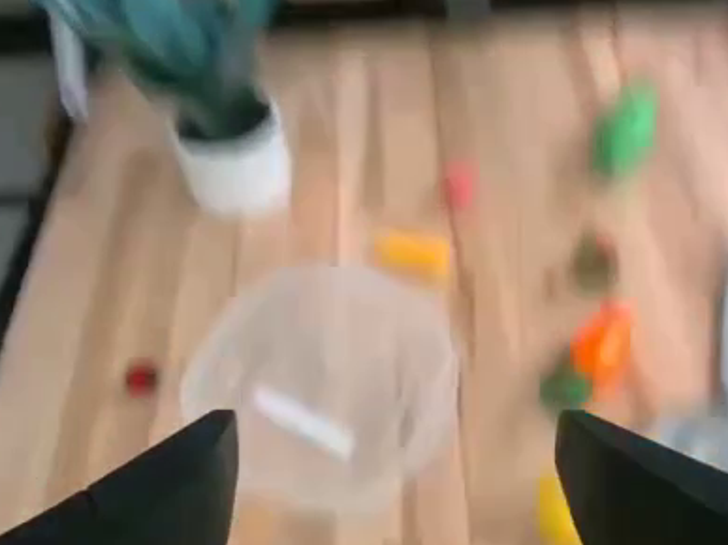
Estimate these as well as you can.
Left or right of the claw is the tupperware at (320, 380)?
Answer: left
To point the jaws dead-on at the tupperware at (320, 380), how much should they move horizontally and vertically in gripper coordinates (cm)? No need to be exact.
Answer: 4 to the left / 14 down
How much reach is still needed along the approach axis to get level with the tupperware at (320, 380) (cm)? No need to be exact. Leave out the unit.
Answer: 32
